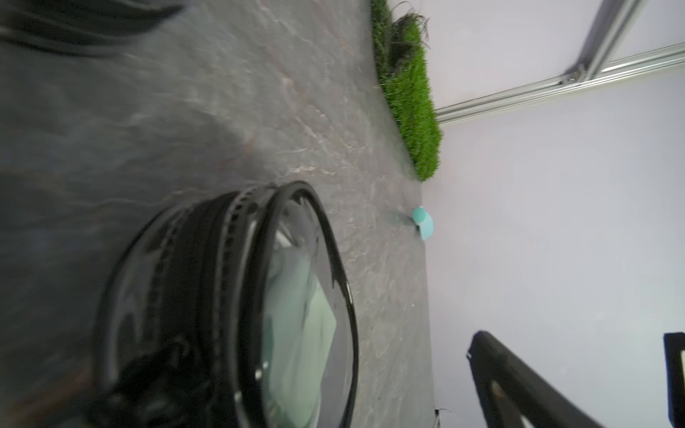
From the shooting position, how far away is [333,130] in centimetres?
20.6

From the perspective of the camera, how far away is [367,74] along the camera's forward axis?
0.304 meters

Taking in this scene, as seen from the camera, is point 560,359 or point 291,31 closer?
point 291,31

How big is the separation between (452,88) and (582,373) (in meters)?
0.635

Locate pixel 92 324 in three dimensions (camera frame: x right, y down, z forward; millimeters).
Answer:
(-70, 29, 66)

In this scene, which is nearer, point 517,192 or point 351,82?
point 351,82

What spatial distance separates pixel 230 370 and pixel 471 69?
0.685m

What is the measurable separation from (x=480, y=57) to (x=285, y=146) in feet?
1.892

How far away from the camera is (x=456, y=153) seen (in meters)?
0.661

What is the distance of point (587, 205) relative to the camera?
52.1cm

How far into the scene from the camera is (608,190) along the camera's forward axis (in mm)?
511

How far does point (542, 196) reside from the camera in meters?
0.558

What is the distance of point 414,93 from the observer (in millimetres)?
368

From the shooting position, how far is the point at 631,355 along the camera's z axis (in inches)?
17.58

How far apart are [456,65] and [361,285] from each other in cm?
54.7

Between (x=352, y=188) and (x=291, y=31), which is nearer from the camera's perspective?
(x=291, y=31)

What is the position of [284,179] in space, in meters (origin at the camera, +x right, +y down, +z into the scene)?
(-0.036, -0.018, 0.144)

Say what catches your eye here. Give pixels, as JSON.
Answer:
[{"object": "black-rimmed case", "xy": [222, 296]}]
